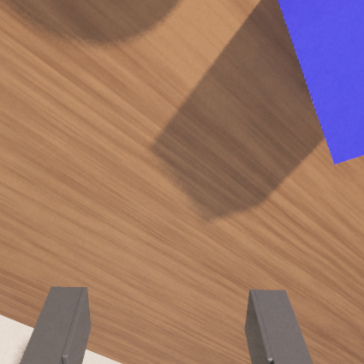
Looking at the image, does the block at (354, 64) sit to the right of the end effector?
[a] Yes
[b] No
a
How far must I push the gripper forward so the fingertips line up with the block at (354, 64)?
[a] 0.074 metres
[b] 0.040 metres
a
